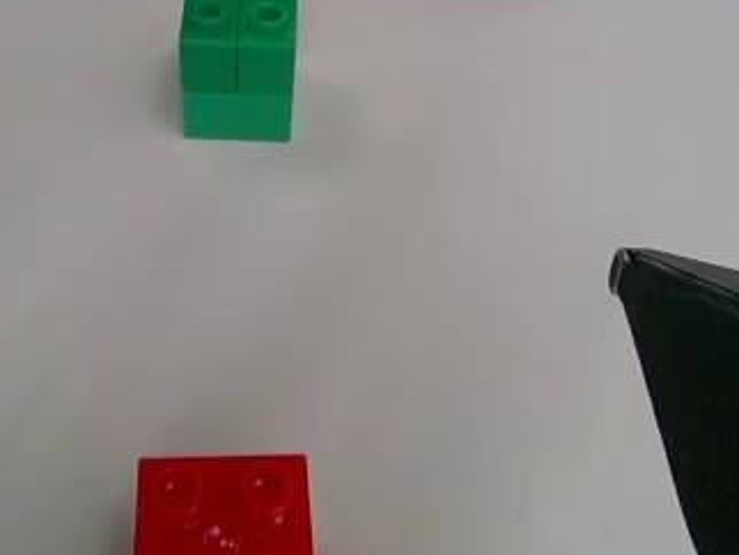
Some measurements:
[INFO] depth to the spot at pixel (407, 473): 199 mm
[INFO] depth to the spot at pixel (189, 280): 224 mm
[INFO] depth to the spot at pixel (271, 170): 247 mm
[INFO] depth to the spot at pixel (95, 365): 206 mm
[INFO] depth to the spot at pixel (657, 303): 98 mm
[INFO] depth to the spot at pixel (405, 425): 206 mm
